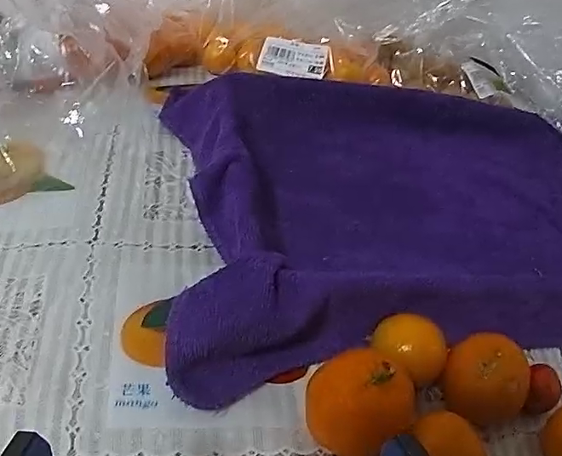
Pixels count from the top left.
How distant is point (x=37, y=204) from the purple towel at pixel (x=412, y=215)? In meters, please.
0.223 metres

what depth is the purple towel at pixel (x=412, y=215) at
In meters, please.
0.314 metres

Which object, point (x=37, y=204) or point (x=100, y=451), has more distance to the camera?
point (x=37, y=204)

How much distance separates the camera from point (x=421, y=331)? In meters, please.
0.210 metres

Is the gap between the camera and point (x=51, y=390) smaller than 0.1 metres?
nope

